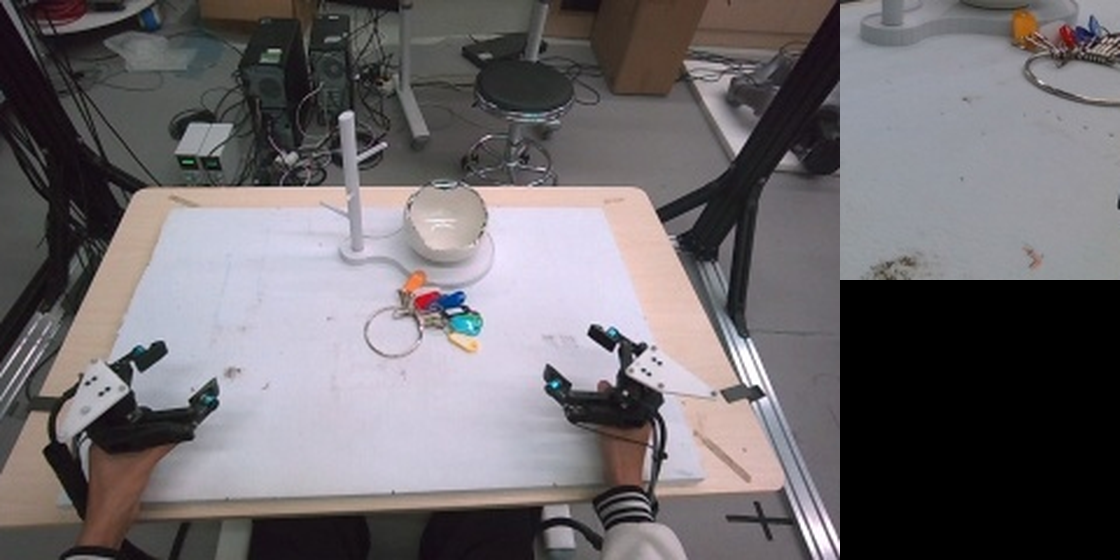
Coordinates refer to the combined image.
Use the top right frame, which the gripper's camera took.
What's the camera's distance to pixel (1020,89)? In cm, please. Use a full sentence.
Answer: From the lens, pixel (1020,89) is about 31.9cm away.
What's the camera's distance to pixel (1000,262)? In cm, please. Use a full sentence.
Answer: From the lens, pixel (1000,262) is about 17.3cm away.
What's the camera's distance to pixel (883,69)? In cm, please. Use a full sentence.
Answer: From the lens, pixel (883,69) is about 32.3cm away.
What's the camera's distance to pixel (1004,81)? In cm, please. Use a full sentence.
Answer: From the lens, pixel (1004,81) is about 32.7cm away.
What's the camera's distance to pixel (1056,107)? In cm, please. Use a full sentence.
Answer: From the lens, pixel (1056,107) is about 29.9cm away.
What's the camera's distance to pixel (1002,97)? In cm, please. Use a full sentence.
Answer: From the lens, pixel (1002,97) is about 30.2cm away.
